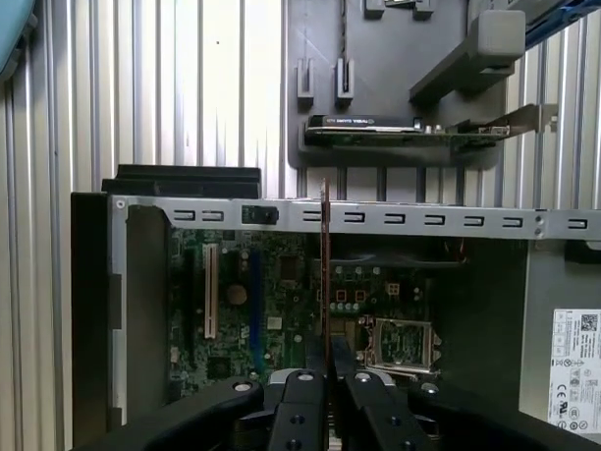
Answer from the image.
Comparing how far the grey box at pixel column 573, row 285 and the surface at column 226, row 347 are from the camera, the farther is the surface at column 226, row 347.
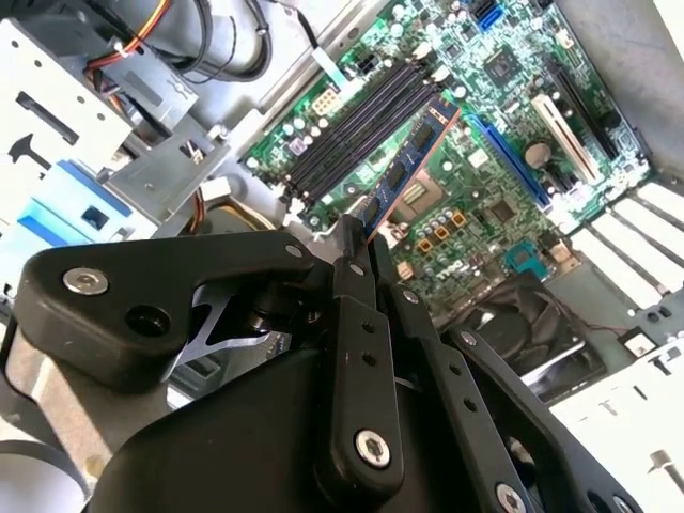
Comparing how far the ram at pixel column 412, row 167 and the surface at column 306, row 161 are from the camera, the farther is the surface at column 306, row 161.
